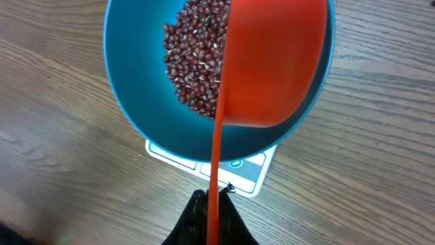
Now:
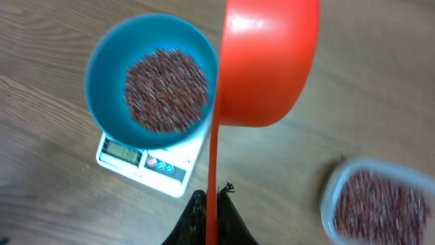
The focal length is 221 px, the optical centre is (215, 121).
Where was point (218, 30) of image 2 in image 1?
out of view
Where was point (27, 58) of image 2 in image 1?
[54, 28]
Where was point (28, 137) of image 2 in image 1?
[76, 122]
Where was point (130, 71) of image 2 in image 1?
[168, 31]
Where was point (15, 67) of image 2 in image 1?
[46, 41]
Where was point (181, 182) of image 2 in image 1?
[255, 180]
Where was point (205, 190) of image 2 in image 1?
[287, 189]
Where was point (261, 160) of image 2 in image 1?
[378, 151]
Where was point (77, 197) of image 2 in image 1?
[134, 187]
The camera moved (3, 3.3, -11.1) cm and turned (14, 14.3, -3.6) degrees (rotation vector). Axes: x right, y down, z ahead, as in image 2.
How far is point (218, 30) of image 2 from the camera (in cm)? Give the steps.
Match in image 1: out of view, so can't triangulate
Estimated depth ≈ 36.7 cm
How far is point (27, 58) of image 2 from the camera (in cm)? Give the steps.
Match in image 1: (54, 28)
Lens distortion: small
Corrected for the turn = (54, 28) rotated by (-14, -14.3, 3.6) degrees = (-24, 59)
Shift in x = -24 - 27 = -51 px
Pixels from centre = -24 - 215 = -239 px
Depth = (focal length · move right - pixels from centre · move ahead) / shift = (221 · 3 - (-239) · (-11.1)) / (-51) = (663 - 2652.9) / (-51) = -1989.9 / (-51) = 39.0 cm
